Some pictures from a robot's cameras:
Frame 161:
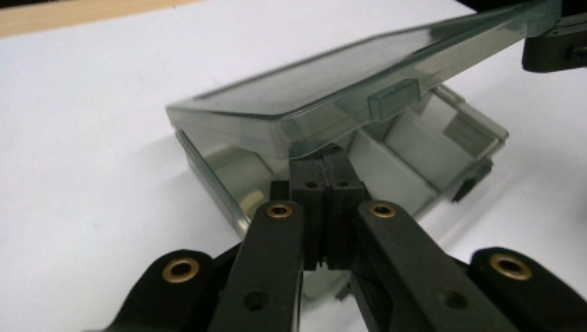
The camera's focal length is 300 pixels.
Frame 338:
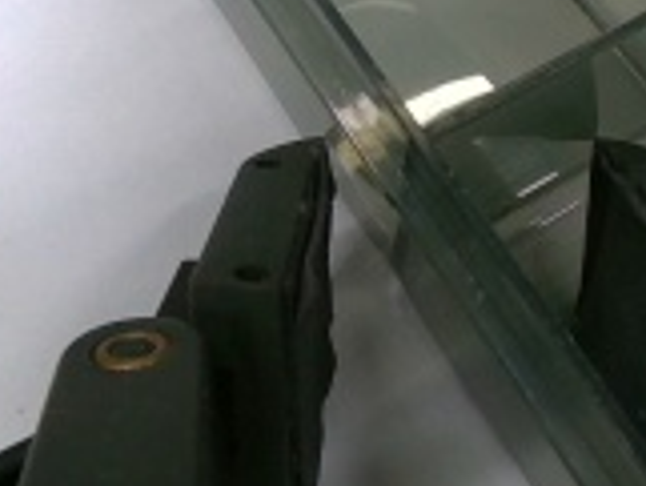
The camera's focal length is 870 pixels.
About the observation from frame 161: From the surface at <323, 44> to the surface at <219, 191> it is 24.0 cm.
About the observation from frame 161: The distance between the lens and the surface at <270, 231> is 6.3 cm.
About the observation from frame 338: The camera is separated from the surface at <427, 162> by 7.2 cm.
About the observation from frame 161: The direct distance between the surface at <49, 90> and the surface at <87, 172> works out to 9.6 cm.
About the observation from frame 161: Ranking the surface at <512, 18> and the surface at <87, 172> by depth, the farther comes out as the surface at <87, 172>.
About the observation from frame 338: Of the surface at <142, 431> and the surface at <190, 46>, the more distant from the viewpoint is the surface at <190, 46>.
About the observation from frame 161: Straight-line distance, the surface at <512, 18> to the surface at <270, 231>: 15.8 cm.
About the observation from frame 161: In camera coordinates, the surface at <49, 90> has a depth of 24.0 cm.
